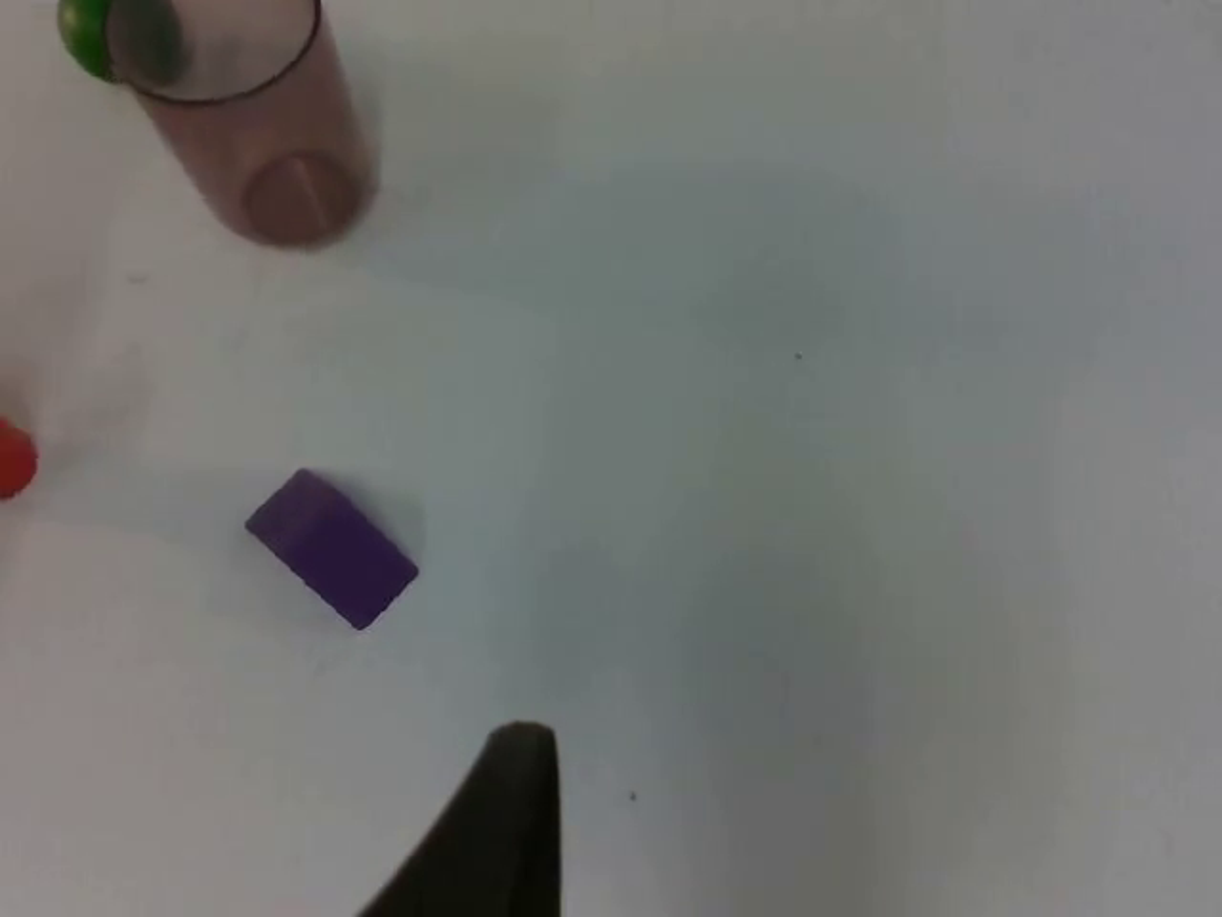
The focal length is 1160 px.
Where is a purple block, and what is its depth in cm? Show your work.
Location: (312, 526)
Opposite edges: (275, 493), (391, 601)
Size in the image = √((391 − 275)² + (601 − 493)²) = 158 px
True size ≈ 5.6 cm
Depth = focal length × true size ÷ size in the image = 1160 × 5.6 ÷ 158 = 41.1 cm
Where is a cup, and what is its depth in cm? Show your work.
Location: (264, 180)
Opposite edges: (165, 138), (344, 81)
Size in the image = √((344 − 165)² + (138 − 81)²) = 188 px
True size ≈ 6.0 cm
Depth = focal length × true size ÷ size in the image = 1160 × 6.0 ÷ 188 = 37.0 cm
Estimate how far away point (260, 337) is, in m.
0.437
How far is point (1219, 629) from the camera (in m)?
0.392
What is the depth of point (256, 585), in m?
0.403
